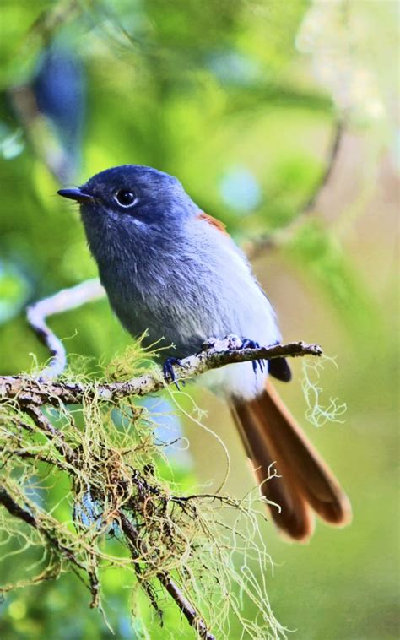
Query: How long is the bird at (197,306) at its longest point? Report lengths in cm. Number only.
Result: 13.5
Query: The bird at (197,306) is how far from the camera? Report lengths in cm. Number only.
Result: 35.1
